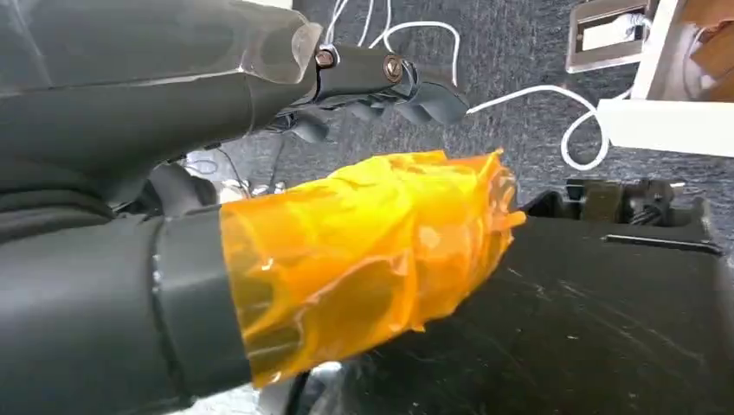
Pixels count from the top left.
What's nearer the camera in this picture, point 354,130 or point 576,68?
Answer:
Point 576,68.
Which sits further from the lens, point 679,175 or point 695,319?
Answer:
Point 679,175.
depth from camera for point 544,64
Report lengths in meters. Roughly is fine.
Answer:
0.59 m.
I need to know: is point 640,124 over 0.92 m from the camera? (yes/no)
Answer:
No.
I'd like to know the distance between point 640,124 and point 679,175. Report lengths in meters. Roughly is fine.
Answer:
0.10 m.
What's the distance from my viewpoint to point 618,114? Report lengths in meters. Roughly is fine.
Answer:
0.43 m.
